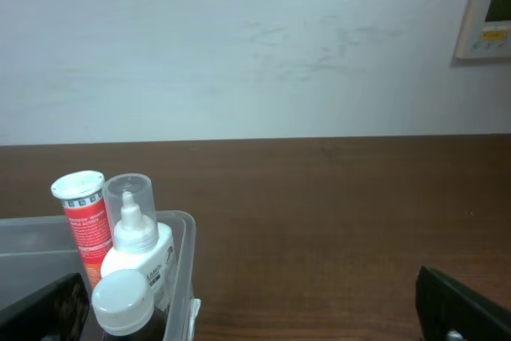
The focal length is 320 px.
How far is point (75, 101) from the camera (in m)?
0.604
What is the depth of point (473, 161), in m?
0.505
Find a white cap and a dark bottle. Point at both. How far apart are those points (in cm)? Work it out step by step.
White cap: at (123, 300), depth ≈ 16.1 cm
Dark bottle: at (131, 322), depth ≈ 16.1 cm
Gap in the image plane ≈ 1.2 cm
Depth gap = 16.1 - 16.1 = 0.0 cm
Total distance = √(gap in the image plane² + depth gap²) = √(1.2² + 0.0²) = 1.2 cm
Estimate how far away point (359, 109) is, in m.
0.588
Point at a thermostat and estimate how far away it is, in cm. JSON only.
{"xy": [506, 27], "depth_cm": 49.6}
